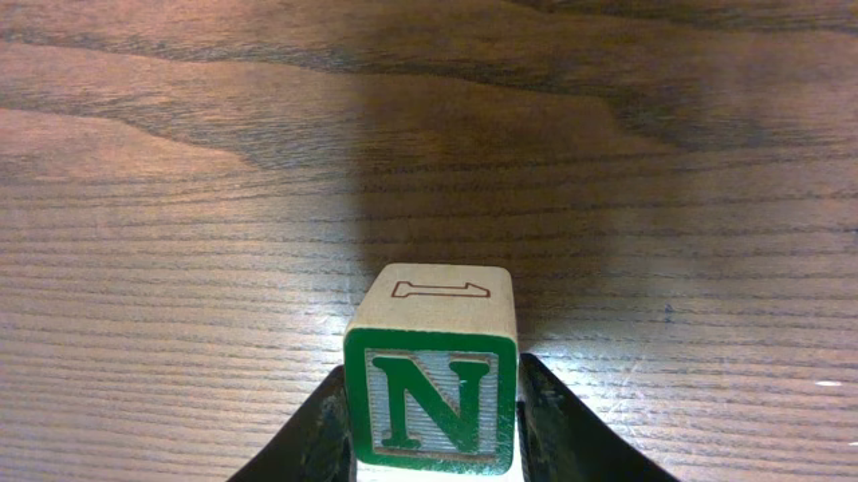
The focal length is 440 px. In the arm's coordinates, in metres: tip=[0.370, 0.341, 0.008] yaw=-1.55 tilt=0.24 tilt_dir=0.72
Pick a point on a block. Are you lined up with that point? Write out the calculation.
Block: pixel (431, 332)
Going straight down, the gripper lands at: (423, 398)
Gap right in the picture ≈ 0.004 m
Gap up in the picture ≈ 0.024 m
Picture right, in the arm's axes = (cos(yaw), sin(yaw)) = (cos(-1.55), sin(-1.55)) = (0.021, -1.000)
Picture up, in the arm's axes = (-sin(yaw), cos(yaw)) = (1.000, 0.021)
Move = gap right × picture right + gap up × picture up = 0.004 × (0.021, -1.000) + 0.024 × (1.000, 0.021) = (0.024, -0.003) m
New position = tip + move = (0.370, 0.341) + (0.024, -0.003) = (0.394, 0.338) m
Distance to move = √(0.024² + (-0.003)²) = 0.024 m
Lined up (within 0.02 m)? 0.024 ≥ 0.02, so no
